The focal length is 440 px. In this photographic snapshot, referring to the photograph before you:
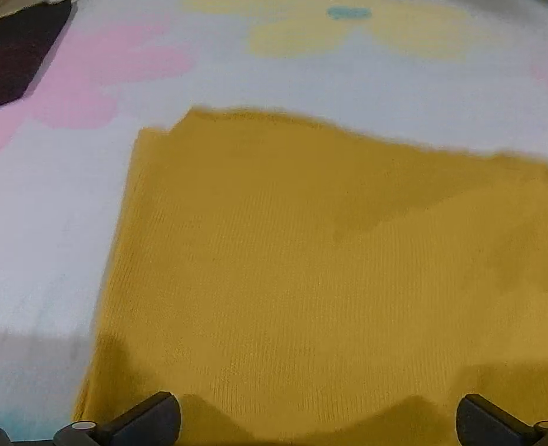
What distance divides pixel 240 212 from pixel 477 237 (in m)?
0.121

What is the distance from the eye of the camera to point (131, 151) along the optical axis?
0.840 ft

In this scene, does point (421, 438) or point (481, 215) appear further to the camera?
point (481, 215)

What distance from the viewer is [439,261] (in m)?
0.194

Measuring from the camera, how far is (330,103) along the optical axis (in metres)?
0.294

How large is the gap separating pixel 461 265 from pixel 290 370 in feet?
0.323

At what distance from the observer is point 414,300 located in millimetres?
178

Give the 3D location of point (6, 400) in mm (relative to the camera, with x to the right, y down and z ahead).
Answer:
(-115, 67, 146)

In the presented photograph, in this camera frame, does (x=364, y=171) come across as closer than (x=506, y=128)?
Yes

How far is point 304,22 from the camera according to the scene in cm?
40.3

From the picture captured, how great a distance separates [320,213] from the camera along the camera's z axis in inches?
8.46

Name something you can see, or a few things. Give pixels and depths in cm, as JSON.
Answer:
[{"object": "yellow garment", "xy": [383, 281], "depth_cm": 18.6}, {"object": "flowered blanket", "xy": [0, 269], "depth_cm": 19.4}]

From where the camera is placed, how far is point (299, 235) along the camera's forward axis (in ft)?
0.670

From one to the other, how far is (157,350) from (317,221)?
0.098 meters

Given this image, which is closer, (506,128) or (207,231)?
(207,231)

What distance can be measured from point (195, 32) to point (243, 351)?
328 millimetres

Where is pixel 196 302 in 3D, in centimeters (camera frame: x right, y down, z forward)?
(-3.3, 3.2, 17.7)

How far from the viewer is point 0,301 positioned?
18.0cm
